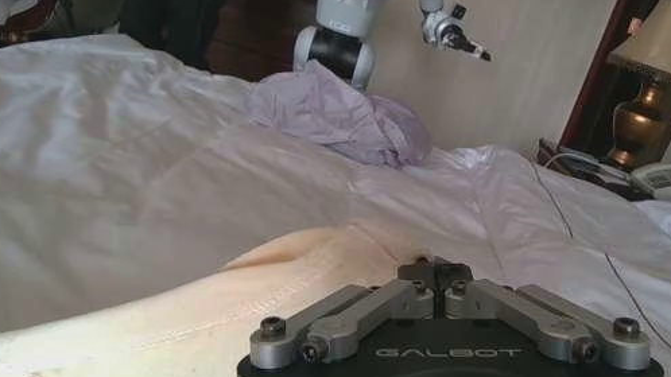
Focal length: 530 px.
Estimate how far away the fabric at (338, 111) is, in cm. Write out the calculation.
Real size: about 43.7 cm
Opposite edges: (261, 82), (430, 147)
Apparent size = sqrt((430 - 261)^2 + (147 - 82)^2) = 181 px
Distance from the camera = focal length * real size / apparent size = 530 * 43.7 / 181 = 128.0 cm
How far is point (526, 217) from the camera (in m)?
1.001
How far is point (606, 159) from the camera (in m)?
2.278
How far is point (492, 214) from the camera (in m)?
1.074
